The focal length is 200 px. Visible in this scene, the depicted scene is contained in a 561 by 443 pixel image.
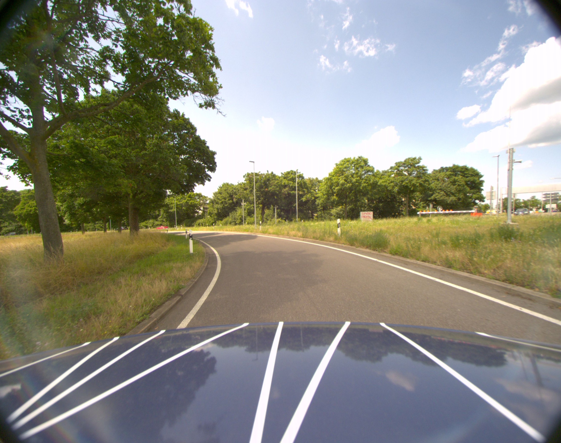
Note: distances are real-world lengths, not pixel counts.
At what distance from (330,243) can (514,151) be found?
14.4 m

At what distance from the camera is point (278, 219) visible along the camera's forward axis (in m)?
43.8

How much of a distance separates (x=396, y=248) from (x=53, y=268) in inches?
432

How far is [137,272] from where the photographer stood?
6.42 meters

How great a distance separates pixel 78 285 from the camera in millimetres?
4950

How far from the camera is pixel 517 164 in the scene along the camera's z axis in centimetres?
1303

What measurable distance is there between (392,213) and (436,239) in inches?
1655

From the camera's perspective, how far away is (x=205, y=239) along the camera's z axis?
65.5 ft

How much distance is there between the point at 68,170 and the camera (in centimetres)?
749

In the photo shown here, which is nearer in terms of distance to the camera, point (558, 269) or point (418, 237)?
point (558, 269)

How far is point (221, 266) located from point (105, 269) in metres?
3.49

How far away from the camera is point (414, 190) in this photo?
121 feet

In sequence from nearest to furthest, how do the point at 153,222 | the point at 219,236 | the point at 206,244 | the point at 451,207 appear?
the point at 206,244 < the point at 219,236 < the point at 451,207 < the point at 153,222

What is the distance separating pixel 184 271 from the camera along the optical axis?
21.6 feet

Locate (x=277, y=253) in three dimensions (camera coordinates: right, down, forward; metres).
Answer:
(-0.19, 1.46, 9.75)

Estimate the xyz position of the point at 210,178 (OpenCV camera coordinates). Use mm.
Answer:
(-6399, -4042, 17746)

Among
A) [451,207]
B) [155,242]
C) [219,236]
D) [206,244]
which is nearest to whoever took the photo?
[155,242]

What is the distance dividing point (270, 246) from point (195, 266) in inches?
219

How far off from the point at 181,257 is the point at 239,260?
2.66 meters

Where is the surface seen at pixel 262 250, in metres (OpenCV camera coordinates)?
(-1.07, 1.49, 10.96)

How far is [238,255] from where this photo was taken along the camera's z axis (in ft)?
32.6

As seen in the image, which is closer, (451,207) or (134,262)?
(134,262)

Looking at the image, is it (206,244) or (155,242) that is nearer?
(155,242)
